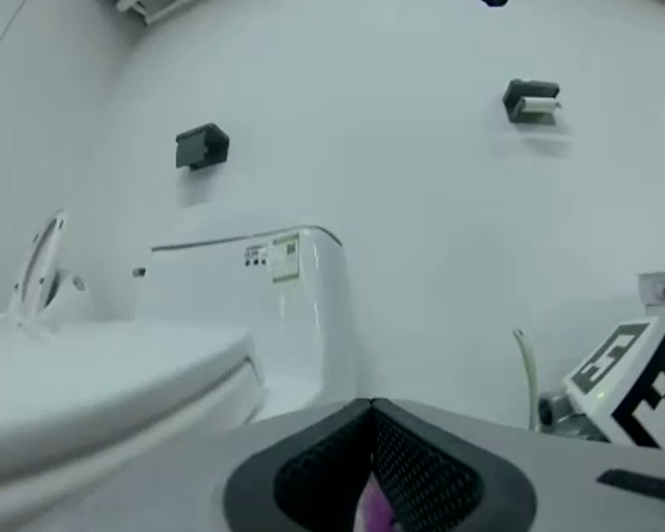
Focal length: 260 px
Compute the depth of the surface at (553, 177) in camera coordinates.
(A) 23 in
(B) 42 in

A

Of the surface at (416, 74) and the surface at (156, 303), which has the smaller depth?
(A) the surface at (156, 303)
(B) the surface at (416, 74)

A

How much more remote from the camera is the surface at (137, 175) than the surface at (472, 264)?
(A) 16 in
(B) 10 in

A

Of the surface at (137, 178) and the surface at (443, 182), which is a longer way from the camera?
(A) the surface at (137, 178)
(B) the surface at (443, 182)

A

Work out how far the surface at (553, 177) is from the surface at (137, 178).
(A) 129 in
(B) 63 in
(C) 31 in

B

